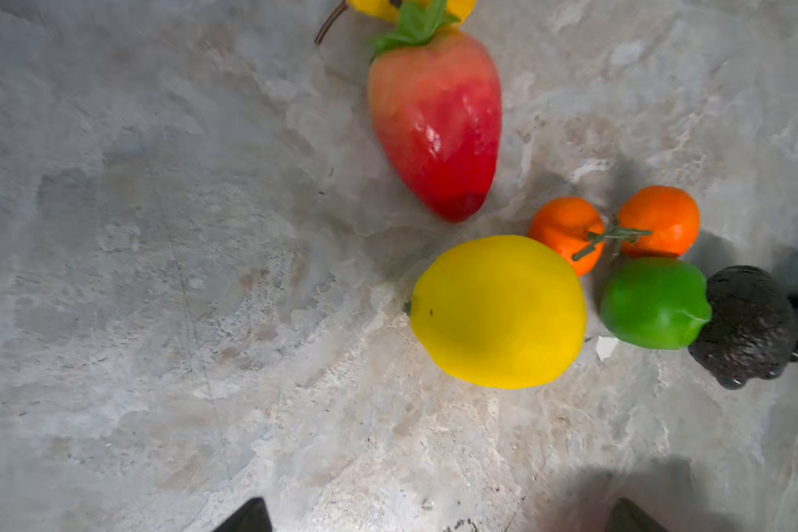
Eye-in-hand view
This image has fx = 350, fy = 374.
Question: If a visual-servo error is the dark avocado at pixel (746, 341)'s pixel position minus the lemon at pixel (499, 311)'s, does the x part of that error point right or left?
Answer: Right.

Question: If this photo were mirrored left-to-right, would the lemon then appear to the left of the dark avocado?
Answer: No.

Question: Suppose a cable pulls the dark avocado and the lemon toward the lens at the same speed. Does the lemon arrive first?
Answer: Yes.

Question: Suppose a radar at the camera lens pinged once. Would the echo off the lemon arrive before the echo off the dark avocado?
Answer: Yes.

